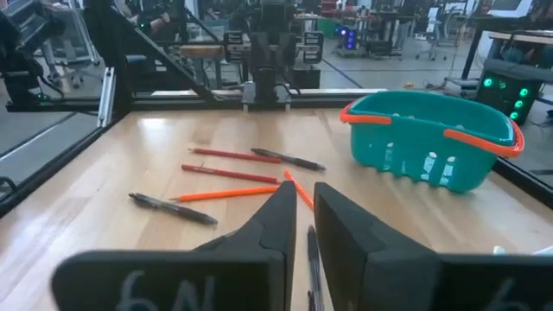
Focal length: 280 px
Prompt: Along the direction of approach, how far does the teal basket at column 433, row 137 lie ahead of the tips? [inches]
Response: 10.2 in.

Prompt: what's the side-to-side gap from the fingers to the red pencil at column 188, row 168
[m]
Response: Left by 0.153 m.

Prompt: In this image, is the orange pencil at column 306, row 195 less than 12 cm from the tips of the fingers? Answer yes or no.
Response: No.

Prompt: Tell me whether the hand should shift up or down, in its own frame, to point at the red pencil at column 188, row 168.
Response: Down.

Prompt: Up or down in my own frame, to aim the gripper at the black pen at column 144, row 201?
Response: Down.

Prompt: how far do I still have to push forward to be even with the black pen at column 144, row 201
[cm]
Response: 23.2 cm.

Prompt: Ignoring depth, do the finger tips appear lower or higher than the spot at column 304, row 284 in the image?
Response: Higher.

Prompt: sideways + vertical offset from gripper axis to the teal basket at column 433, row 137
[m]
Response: Right by 0.196 m, down by 0.054 m.

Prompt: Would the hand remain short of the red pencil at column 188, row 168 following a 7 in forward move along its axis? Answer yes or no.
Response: Yes.

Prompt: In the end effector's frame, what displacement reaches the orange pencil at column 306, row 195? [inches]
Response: Right by 1.2 in, down by 5.3 in, forward by 9.8 in.

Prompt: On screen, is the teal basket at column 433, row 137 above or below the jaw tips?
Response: Above.

